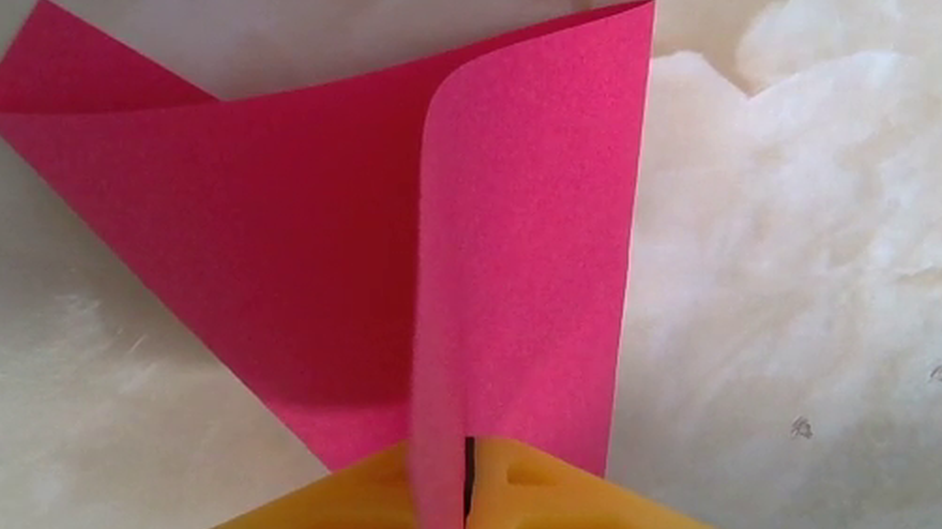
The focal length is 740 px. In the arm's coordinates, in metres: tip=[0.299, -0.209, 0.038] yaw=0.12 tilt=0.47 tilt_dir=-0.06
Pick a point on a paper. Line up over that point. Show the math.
Paper: at (391, 244)
Spot straight below the gripper: (402, 370)
Error right in the image ≈ 0.000 m
Error up in the image ≈ 0.022 m
Image right, in the arm's axes = (cos(yaw), sin(yaw)) = (cos(0.12), sin(0.12)) = (0.993, 0.120)
Image up, in the arm's axes = (-sin(yaw), cos(yaw)) = (-0.120, 0.993)
Move = error right · image right + error up · image up = 0.000 · (0.993, 0.120) + 0.022 · (-0.120, 0.993) = (-0.003, 0.022) m
Target = tip + move = (0.299, -0.209) + (-0.003, 0.022) = (0.296, -0.187) m
Length of the move = √((-0.003)² + 0.022²) = 0.022 m
Lined up before the move (within 0.02 m)? 0.022 ≥ 0.02, so no
